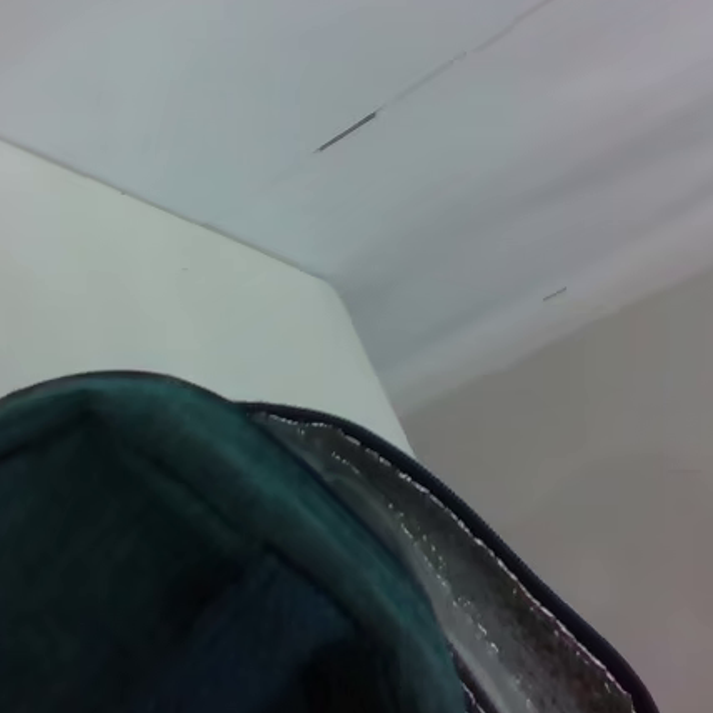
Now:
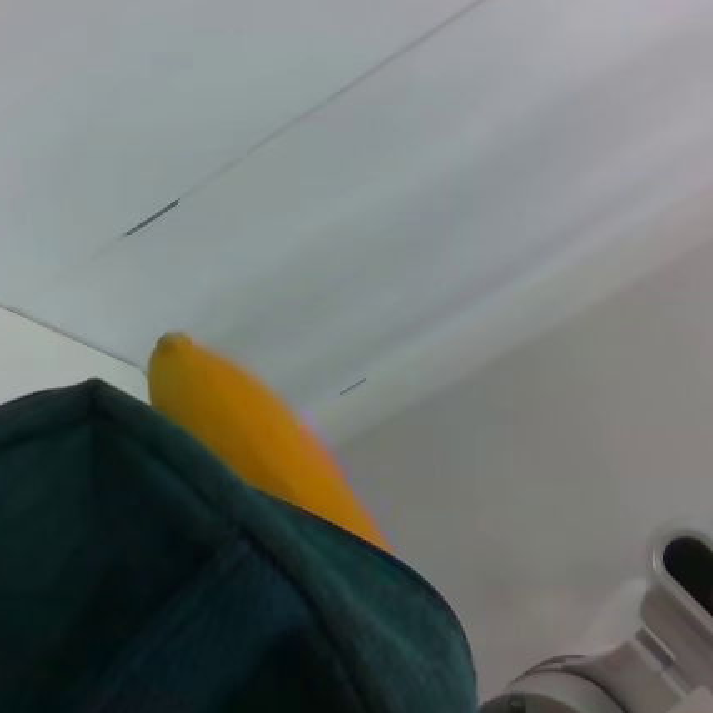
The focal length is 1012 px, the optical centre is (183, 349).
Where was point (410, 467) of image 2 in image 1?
[616, 376]
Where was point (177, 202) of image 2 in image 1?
[376, 114]
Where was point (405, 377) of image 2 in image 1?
[615, 283]
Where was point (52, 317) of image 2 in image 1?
[245, 233]
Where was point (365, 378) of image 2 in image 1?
[570, 285]
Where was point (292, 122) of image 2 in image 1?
[504, 25]
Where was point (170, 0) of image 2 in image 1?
out of view
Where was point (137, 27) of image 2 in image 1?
out of view
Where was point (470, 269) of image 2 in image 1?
[697, 169]
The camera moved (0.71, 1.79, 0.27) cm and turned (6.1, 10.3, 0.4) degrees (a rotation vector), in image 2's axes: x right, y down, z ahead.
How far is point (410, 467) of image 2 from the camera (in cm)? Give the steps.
Same point in image 1: (616, 376)
Lens distortion: small
Corrected for the turn = (616, 376) rotated by (-6.1, -10.3, -0.4) degrees = (417, 478)
Shift in y = 478 - 467 = 11 px
Pixels from centre = 478 - 349 = 129 px
Depth = (focal length · move down - pixels from centre · move ahead) / shift = (1012 · 1.79 - 129 · 0.27) / 11 = (1811.48 - 34.83) / 11 = 1776.65 / 11 = 161.5 cm
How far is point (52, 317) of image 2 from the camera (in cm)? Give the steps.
Same point in image 1: (245, 233)
Lens distortion: small
Corrected for the turn = (245, 233) rotated by (-6.1, -10.3, -0.4) degrees = (62, 341)
Shift in y = 341 - 317 = 24 px
Pixels from centre = 341 - 349 = -8 px
Depth = (focal length · move down - pixels from centre · move ahead) / shift = (1012 · 1.79 - (-8) · 0.27) / 24 = (1811.48 - (-2.16)) / 24 = 1813.64 / 24 = 75.6 cm
